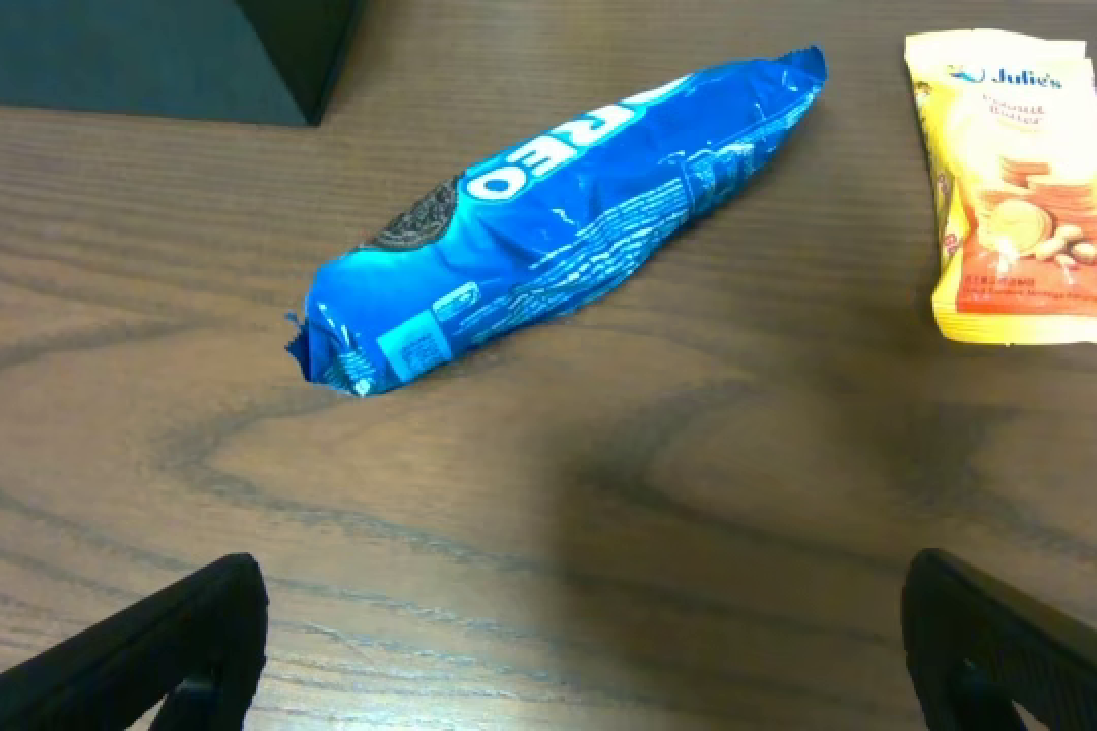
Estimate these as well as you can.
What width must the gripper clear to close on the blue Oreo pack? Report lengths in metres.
Approximately 0.053 m
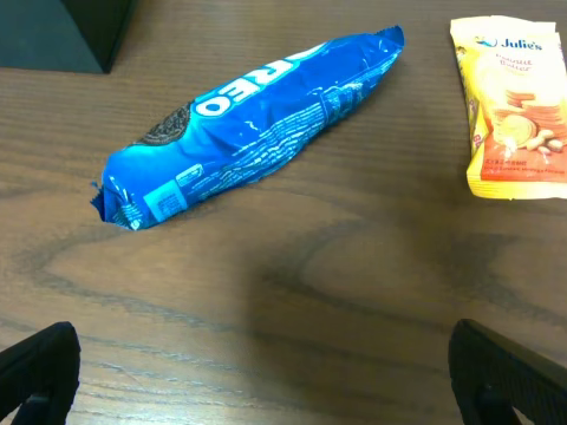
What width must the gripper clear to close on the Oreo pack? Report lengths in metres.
Approximately 0.052 m
